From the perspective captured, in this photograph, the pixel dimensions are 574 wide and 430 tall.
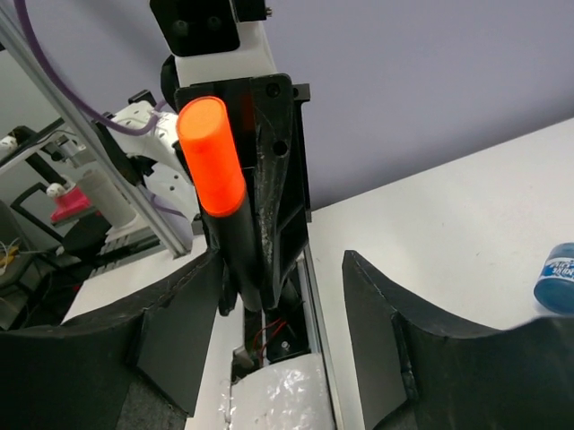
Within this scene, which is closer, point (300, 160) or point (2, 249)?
point (300, 160)

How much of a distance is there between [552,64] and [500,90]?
109 mm

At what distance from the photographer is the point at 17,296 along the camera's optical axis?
7.626 ft

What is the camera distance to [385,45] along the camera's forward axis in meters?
0.655

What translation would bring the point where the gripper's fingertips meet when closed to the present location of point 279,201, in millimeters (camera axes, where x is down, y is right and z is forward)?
(-25, -2, 33)

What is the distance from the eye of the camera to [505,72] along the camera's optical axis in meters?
0.707

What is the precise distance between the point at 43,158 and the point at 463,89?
1392 millimetres

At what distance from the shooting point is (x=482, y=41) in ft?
2.196

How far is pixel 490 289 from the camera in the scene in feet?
1.627

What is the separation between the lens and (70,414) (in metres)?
0.057

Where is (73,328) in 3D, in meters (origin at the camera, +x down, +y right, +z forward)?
(0.022, -0.042, 0.067)

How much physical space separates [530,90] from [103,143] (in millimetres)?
819

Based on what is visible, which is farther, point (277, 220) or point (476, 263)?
point (476, 263)

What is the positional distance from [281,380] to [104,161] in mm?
525

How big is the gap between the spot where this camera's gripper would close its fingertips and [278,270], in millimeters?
31

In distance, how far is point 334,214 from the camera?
760 mm

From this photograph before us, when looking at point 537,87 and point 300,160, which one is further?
point 537,87

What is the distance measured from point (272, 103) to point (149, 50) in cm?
54.8

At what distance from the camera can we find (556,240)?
51.6 centimetres

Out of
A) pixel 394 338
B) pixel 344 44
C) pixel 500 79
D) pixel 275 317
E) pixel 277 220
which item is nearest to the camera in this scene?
pixel 394 338

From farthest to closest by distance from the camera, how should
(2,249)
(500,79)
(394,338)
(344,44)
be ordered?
(2,249)
(500,79)
(344,44)
(394,338)

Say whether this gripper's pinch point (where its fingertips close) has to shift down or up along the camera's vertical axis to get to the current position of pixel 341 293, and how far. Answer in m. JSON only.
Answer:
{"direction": "down", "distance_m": 0.116}

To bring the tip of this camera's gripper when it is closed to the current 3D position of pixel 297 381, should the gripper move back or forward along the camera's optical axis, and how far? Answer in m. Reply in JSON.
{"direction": "forward", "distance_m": 0.341}

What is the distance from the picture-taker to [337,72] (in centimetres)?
67.4

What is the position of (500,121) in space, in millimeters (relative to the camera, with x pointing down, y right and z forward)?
(-200, 451, 766)

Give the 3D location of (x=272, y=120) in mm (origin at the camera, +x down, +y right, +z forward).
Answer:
(-49, -12, 187)

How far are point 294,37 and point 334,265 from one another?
42.0 cm
